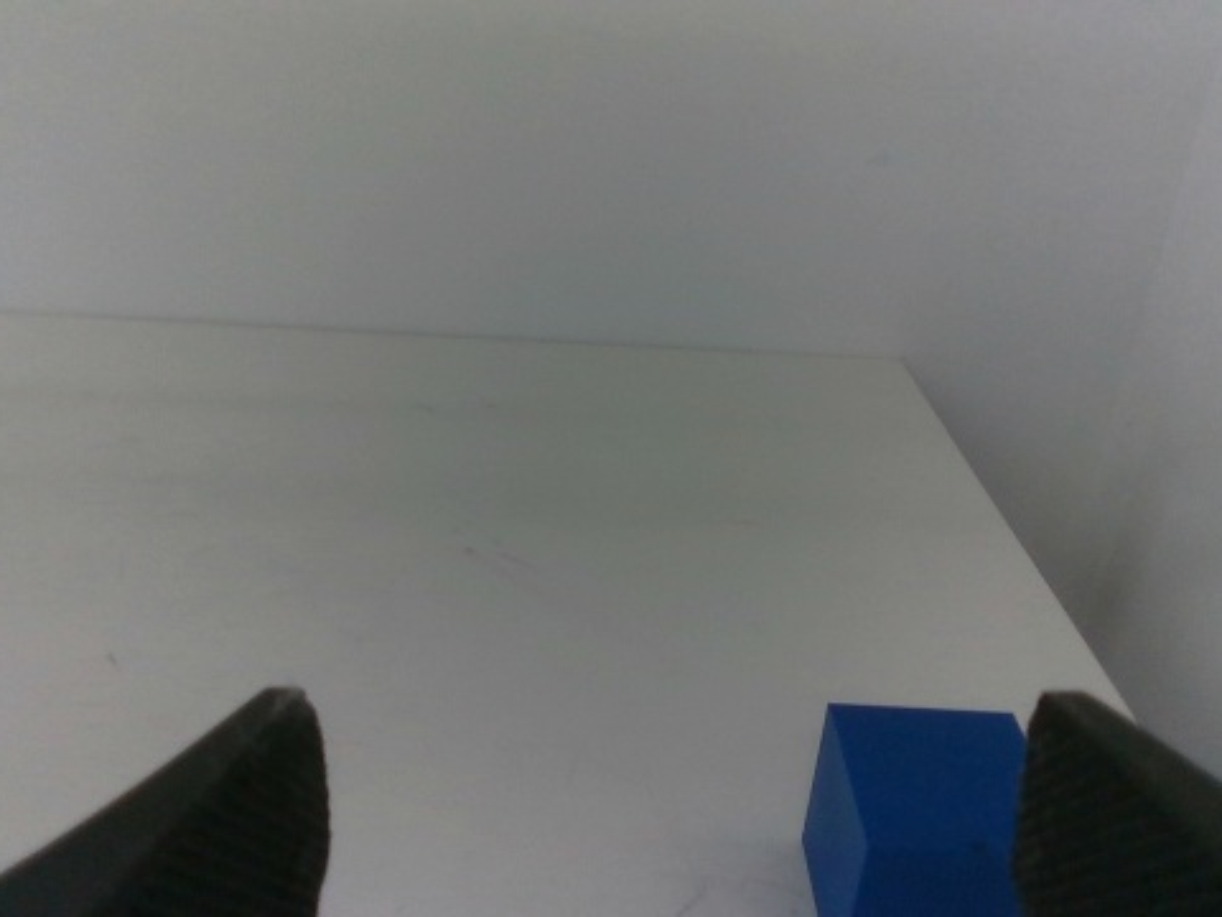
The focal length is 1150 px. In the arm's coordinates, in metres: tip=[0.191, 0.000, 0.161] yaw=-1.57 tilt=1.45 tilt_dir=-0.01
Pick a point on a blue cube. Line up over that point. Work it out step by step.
Blue cube: pixel (902, 808)
Spot straight below the gripper: below the picture
Offset right in the picture ≈ 0.070 m
Offset up in the picture ≈ 0.110 m
Picture right, in the arm's axes = (cos(yaw), sin(yaw)) = (cos(-1.57), sin(-1.57)) = (0.001, -1.000)
Picture up, in the arm's axes = (-sin(yaw), cos(yaw)) = (1.000, 0.001)
Move = offset right · picture right + offset up · picture up = 0.070 · (0.001, -1.000) + 0.110 · (1.000, 0.001) = (0.110, -0.070) m
New position = tip + move = (0.191, 0.000) + (0.110, -0.070) = (0.301, -0.070) m
Length of the move = √(0.110² + (-0.070)²) = 0.130 m
Lined up already (within 0.02 m)? 0.130 ≥ 0.02, so no
